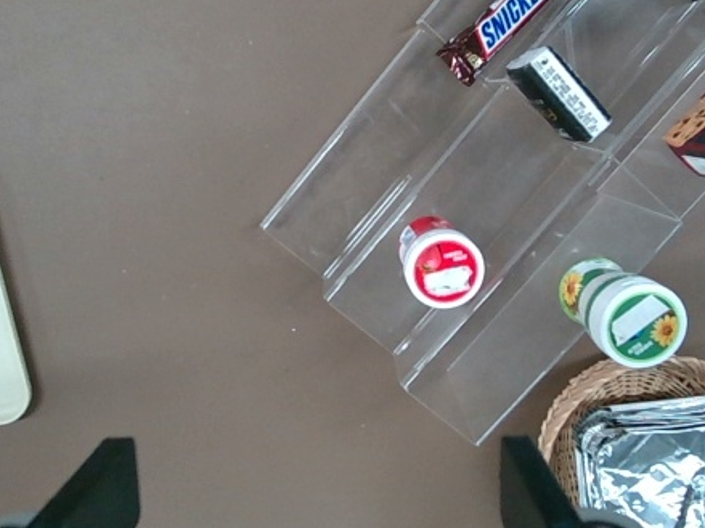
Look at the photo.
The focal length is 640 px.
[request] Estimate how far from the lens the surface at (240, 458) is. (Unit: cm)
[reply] ~66.6 cm
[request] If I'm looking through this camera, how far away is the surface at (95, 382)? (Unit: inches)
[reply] ~25.5 in
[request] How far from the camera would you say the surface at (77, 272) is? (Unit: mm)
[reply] ~620 mm
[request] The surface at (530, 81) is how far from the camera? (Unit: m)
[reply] ~0.425 m
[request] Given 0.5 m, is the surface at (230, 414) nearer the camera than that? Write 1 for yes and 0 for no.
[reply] 0
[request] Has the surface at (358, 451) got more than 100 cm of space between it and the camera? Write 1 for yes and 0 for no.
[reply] 0
